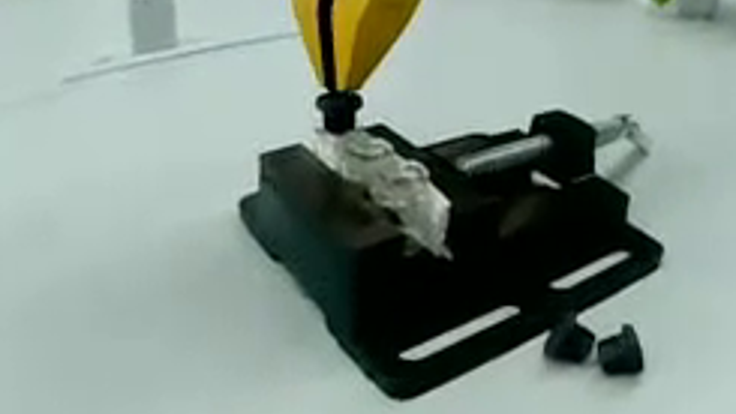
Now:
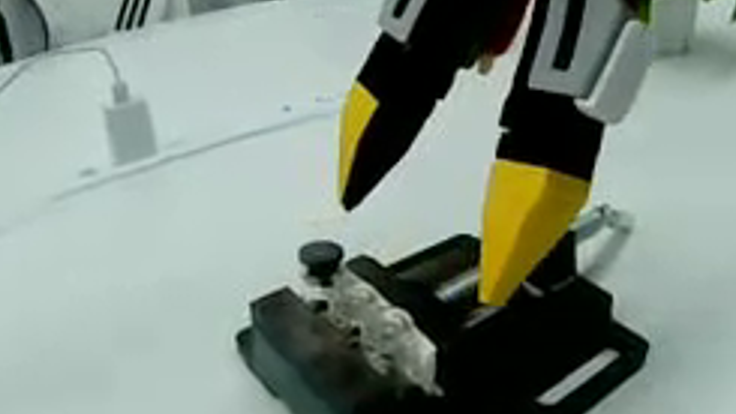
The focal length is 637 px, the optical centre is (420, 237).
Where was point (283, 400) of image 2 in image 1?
[285, 263]
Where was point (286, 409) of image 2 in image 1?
[287, 272]
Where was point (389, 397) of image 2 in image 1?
[395, 251]
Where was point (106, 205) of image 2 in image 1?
[121, 89]
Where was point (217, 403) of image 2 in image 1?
[216, 265]
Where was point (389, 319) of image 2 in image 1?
[403, 171]
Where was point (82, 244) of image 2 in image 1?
[92, 121]
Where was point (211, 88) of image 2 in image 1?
[236, 0]
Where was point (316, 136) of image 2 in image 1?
hidden
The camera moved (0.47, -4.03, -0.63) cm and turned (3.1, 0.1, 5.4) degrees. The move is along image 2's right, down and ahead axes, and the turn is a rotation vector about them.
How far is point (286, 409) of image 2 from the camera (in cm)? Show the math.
Same point in image 1: (287, 272)
Lens distortion: too large to triangulate
Depth ~ 26.3 cm
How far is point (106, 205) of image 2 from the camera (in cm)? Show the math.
Same point in image 1: (121, 89)
Lens distortion: too large to triangulate
Depth ~ 43.1 cm
